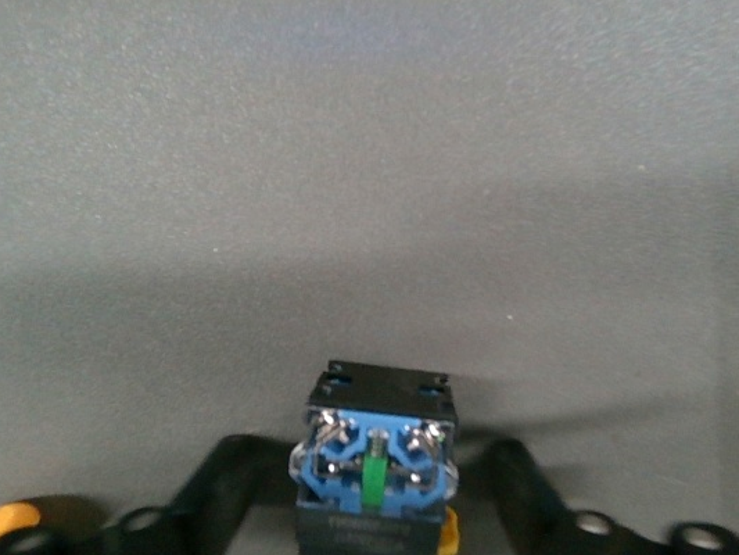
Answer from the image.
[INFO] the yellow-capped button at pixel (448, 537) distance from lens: 0.130 meters
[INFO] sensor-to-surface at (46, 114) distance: 0.135 meters
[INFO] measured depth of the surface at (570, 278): 0.133 meters
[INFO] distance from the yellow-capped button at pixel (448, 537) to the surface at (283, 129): 0.107 meters
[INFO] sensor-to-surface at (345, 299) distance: 0.139 meters
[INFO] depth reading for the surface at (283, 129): 0.131 meters
